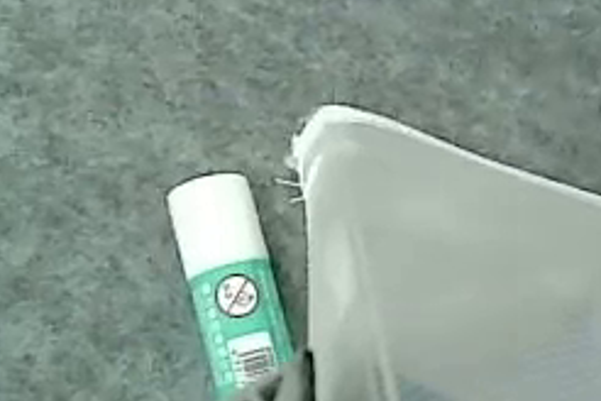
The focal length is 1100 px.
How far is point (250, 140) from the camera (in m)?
0.308
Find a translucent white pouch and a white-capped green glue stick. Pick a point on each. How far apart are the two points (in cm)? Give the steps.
Translucent white pouch: at (568, 380), depth ~ 27.3 cm
White-capped green glue stick: at (213, 216), depth ~ 28.2 cm
Difference in the image plane ~ 9.9 cm
Depth difference = 28.2 - 27.3 = 0.9 cm
Total distance = sqrt(difference in the image plane**2 + depth difference**2) = sqrt(9.9**2 + 0.9**2) = 9.9 cm
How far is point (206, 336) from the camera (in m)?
0.276
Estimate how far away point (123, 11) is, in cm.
31.3
